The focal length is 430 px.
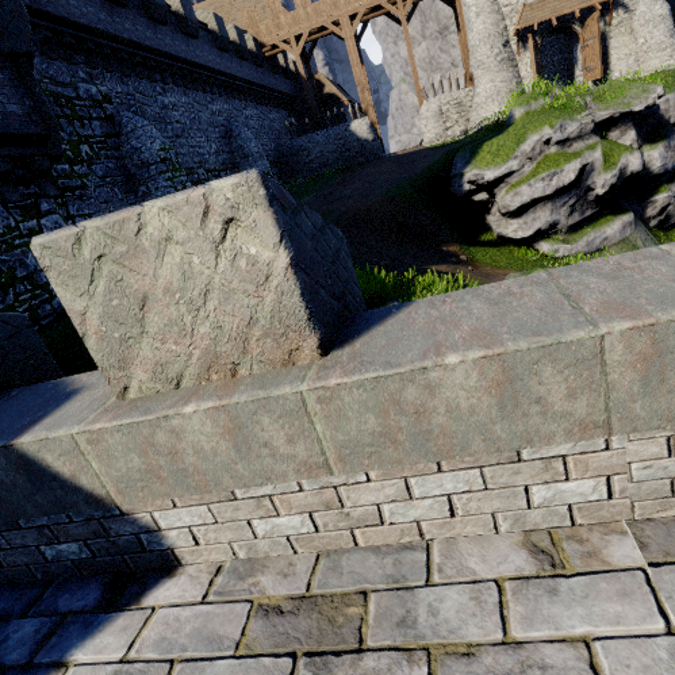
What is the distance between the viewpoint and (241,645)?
2.19m

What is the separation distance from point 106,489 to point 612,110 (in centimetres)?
2247

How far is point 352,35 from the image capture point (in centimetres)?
3050

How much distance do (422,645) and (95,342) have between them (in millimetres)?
2262

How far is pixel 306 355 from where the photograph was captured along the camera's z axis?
232 cm

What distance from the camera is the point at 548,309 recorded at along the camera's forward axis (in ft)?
6.65

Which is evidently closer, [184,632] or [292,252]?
[292,252]

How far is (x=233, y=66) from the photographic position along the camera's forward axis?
27.9 m

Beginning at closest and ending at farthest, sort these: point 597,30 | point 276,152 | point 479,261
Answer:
1. point 479,261
2. point 597,30
3. point 276,152

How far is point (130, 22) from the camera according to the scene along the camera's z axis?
18.7 m

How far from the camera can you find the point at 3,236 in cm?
940

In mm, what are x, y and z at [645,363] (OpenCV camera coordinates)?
(1285, 106, 1699)

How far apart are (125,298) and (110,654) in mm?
1844

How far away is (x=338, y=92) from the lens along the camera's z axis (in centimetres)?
4151

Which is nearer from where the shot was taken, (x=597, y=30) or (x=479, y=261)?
(x=479, y=261)

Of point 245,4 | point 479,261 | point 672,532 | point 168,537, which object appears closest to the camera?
point 672,532

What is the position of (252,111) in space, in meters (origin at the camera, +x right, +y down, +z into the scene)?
(-5.88, -15.96, 30.81)

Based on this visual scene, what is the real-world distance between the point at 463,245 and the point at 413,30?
60.9 m

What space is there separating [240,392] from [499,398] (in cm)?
127

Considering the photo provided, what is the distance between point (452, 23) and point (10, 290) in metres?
61.1

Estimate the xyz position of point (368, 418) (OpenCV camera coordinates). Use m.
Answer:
(0.16, 0.39, 2.08)

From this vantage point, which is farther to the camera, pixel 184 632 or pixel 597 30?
pixel 597 30

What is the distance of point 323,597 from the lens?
227cm
